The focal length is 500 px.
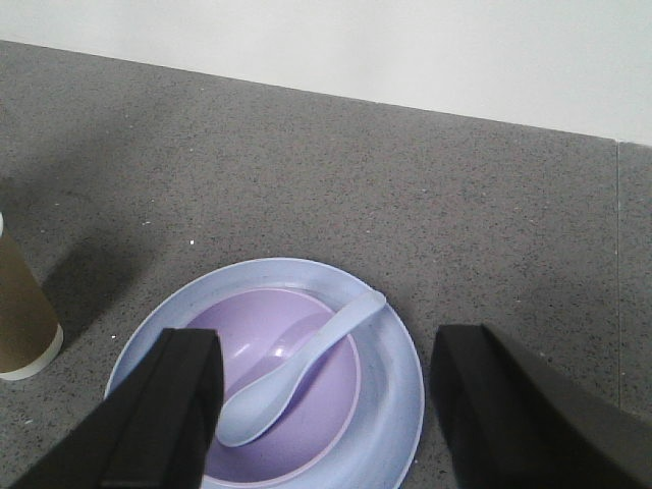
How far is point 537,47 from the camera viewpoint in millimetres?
527

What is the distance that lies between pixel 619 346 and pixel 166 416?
40.6cm

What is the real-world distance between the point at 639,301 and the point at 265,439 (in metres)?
0.322

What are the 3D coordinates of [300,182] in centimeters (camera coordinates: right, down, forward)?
(-2.7, -4.9, 54.7)

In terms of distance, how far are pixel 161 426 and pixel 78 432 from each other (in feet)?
0.040

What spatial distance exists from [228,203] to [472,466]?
0.466 metres

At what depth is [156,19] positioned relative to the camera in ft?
2.229

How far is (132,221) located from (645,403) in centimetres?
47.2

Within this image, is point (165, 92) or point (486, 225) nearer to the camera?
point (486, 225)

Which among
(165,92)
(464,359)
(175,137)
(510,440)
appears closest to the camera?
(510,440)

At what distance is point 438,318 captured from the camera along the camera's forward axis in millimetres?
420

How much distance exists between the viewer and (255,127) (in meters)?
0.619

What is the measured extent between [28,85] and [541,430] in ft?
2.664

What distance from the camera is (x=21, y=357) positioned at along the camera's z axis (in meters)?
0.387

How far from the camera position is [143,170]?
0.574 metres

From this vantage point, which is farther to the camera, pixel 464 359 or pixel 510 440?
pixel 464 359

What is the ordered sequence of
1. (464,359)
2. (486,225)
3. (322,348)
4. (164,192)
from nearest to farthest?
(464,359)
(322,348)
(486,225)
(164,192)

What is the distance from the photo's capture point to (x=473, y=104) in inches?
23.54

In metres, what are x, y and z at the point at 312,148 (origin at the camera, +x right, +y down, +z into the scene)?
(-0.015, -0.093, 0.587)

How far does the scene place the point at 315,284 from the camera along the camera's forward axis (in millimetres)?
427

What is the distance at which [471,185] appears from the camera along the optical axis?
52.7cm

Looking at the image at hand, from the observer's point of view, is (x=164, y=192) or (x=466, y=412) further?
(x=164, y=192)

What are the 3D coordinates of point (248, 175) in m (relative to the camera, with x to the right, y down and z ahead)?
(-0.085, -0.058, 0.559)
